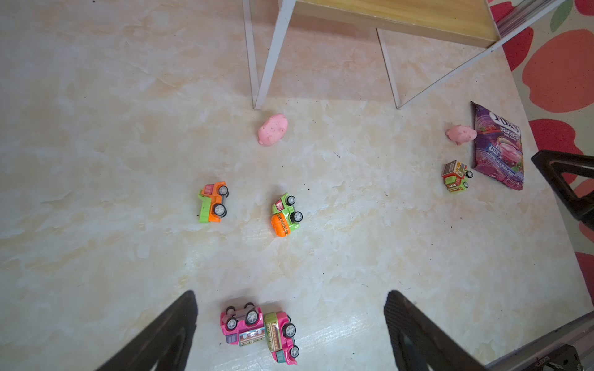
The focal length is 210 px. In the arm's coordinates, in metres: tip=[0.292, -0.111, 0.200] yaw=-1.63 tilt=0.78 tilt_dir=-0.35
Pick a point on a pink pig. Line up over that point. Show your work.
Pink pig: at (271, 132)
Spot straight below the gripper: (250, 263)
Error right in the image ≈ 0.018 m
Error up in the image ≈ 0.165 m
Image right, in the arm's axes = (cos(yaw), sin(yaw)) = (cos(-1.63), sin(-1.63)) = (-0.059, -0.998)
Image up, in the arm's axes = (-sin(yaw), cos(yaw)) = (0.998, -0.059)
Move = error right × image right + error up × image up = 0.018 × (-0.059, -0.998) + 0.165 × (0.998, -0.059) = (0.164, -0.028) m
Target = tip + move = (0.292, -0.111) + (0.164, -0.028) = (0.456, -0.139) m
Distance to move = √(0.164² + (-0.028)²) = 0.166 m
Lined up to begin with (within 0.02 m)? 0.166 ≥ 0.02, so no
